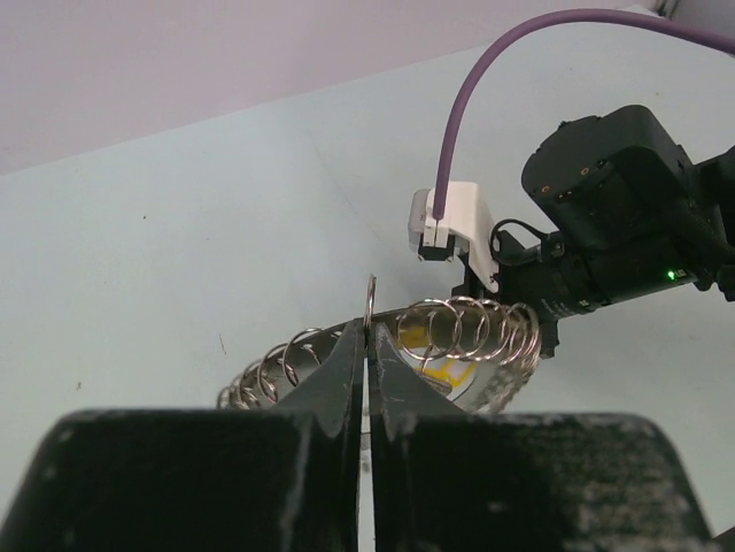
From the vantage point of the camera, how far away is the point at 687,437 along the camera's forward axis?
1.233ft

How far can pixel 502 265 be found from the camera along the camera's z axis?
1.045 feet

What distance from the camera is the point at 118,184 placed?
584 millimetres

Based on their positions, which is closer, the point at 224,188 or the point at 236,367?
the point at 236,367

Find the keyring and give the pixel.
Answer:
[455, 330]

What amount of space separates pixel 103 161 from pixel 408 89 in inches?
17.69

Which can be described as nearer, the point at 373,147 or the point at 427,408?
the point at 427,408

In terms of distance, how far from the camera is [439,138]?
2.019 feet

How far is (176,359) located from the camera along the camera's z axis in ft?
1.429

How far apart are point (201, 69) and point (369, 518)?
65.2 centimetres

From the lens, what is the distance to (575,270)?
0.287m

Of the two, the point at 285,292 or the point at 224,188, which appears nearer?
the point at 285,292

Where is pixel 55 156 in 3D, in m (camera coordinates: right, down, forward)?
(-0.438, -0.170, 0.616)

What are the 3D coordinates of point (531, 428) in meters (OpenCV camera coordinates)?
(0.012, 0.011, 0.034)

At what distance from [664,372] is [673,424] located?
0.050 m

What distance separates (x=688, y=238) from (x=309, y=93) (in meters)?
0.586

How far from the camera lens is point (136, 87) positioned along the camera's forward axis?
0.590 metres

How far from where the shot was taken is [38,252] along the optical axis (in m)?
0.521
